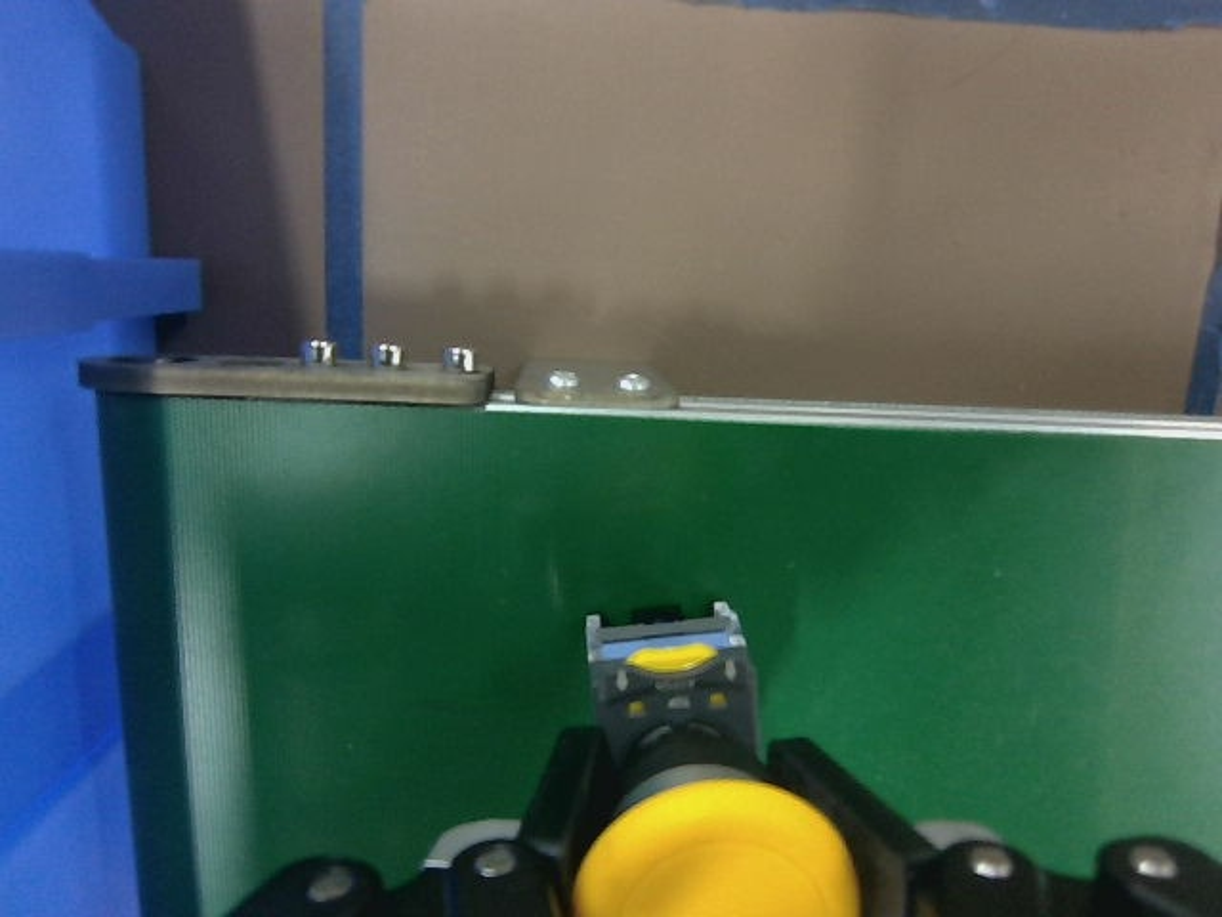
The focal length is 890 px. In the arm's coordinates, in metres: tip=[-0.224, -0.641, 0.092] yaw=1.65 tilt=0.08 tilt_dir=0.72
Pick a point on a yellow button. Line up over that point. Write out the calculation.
Yellow button: pixel (663, 660)
Going straight down, the gripper lands at: (666, 697)
Gap right in the picture ≈ -0.003 m
Gap up in the picture ≈ 0.019 m
Picture right, in the arm's axes = (cos(yaw), sin(yaw)) = (cos(1.65), sin(1.65)) = (-0.079, 0.997)
Picture up, in the arm's axes = (-sin(yaw), cos(yaw)) = (-0.997, -0.079)
Move = gap right · picture right + gap up · picture up = -0.003 · (-0.079, 0.997) + 0.019 · (-0.997, -0.079) = (-0.019, -0.004) m
Target = tip + move = (-0.224, -0.641) + (-0.019, -0.004) = (-0.243, -0.645) m
Distance to move = √((-0.019)² + (-0.004)²) = 0.019 m
Lined up to begin with (within 0.02 m)? 0.019 < 0.02, so yes
